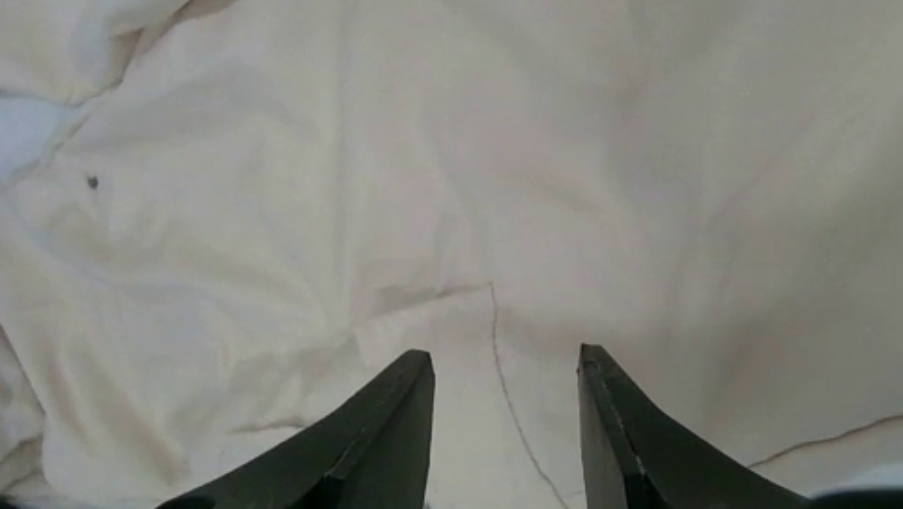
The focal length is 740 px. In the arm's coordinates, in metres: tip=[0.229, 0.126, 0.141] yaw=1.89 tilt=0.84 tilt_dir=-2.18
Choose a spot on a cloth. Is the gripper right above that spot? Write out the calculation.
Cloth: pixel (741, 101)
Where the gripper would land: (714, 254)
Gap right in the picture ≈ 0.008 m
Gap up in the picture ≈ 0.049 m
Picture right, in the arm's axes = (cos(yaw), sin(yaw)) = (cos(1.89), sin(1.89)) = (-0.314, 0.949)
Picture up, in the arm's axes = (-sin(yaw), cos(yaw)) = (-0.949, -0.314)
Move = gap right × picture right + gap up × picture up = 0.008 × (-0.314, 0.949) + 0.049 × (-0.949, -0.314) = (-0.049, -0.008) m
Target = tip + move = (0.229, 0.126) + (-0.049, -0.008) = (0.180, 0.118) m
Length of the move = √((-0.049)² + (-0.008)²) = 0.050 m
Lined up (within 0.02 m)? 0.050 ≥ 0.02, so no
